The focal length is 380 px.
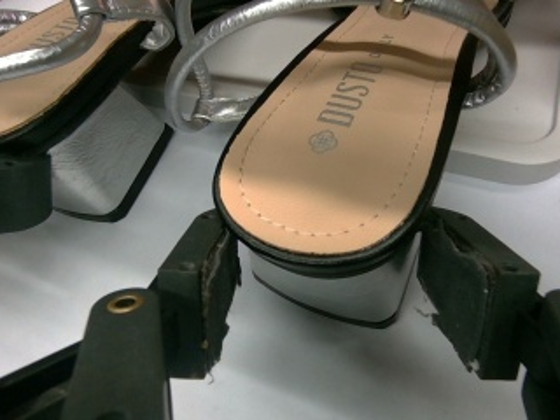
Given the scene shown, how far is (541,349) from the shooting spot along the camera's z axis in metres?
0.061

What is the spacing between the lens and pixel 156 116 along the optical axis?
17.3 centimetres

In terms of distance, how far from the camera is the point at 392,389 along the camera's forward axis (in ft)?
0.354

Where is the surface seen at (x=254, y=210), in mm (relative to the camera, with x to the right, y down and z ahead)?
(-5, 0, 79)

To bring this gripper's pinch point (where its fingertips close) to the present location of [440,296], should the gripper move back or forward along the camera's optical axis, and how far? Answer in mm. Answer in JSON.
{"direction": "back", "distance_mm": 28}

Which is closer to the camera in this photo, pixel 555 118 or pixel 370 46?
pixel 370 46

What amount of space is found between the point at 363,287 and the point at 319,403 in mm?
46

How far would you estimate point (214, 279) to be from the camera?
73 mm

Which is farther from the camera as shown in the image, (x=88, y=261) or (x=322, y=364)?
(x=88, y=261)

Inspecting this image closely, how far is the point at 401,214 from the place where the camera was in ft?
0.237

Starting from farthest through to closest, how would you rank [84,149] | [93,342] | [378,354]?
[84,149]
[378,354]
[93,342]

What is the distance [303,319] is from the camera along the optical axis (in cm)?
12.3

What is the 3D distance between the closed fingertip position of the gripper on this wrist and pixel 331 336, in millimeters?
34

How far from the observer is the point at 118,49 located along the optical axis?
0.434 feet

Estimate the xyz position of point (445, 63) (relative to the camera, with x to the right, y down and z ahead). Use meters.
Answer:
(0.042, -0.037, 0.094)

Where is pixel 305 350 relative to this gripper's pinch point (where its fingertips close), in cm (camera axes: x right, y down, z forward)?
(-0.6, 3.7, 0.6)

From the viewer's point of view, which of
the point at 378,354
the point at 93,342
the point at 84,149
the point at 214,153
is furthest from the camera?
the point at 214,153

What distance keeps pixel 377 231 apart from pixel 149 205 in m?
0.112

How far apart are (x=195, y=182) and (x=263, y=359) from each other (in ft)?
0.250

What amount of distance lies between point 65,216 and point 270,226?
12.3 cm

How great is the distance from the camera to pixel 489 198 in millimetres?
132

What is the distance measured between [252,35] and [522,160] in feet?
0.442

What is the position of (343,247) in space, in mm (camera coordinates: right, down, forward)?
(12, 7, 70)

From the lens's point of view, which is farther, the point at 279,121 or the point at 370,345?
the point at 370,345

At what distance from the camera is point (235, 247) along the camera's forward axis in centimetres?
8.7

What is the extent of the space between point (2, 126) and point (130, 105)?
1.81 inches

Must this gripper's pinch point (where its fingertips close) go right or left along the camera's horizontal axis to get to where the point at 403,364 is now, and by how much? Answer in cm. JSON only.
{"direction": "right", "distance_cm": 2.3}
